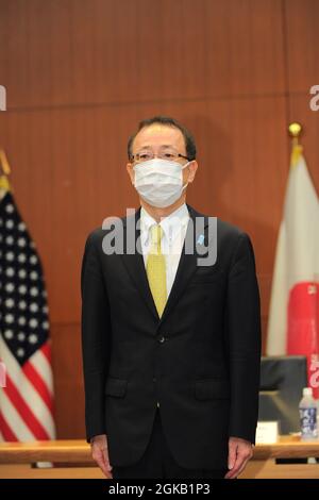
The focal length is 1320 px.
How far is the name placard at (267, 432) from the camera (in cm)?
616.9
